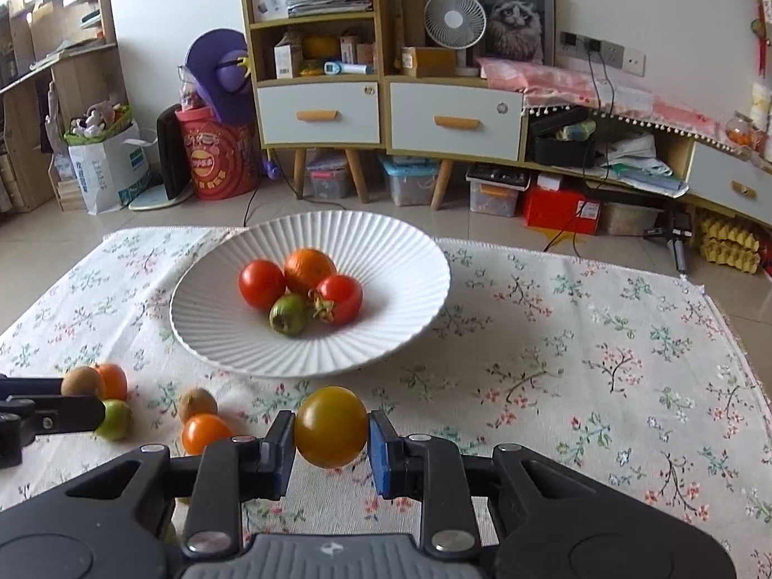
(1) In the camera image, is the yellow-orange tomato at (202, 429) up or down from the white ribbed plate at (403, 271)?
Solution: Down
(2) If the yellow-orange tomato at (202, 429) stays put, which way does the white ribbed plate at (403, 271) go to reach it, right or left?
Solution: Left
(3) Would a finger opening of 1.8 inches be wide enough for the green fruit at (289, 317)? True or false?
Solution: True
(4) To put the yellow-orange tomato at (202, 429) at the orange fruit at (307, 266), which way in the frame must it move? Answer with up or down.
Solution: Up
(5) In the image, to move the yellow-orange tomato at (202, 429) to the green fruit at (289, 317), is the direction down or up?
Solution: Up
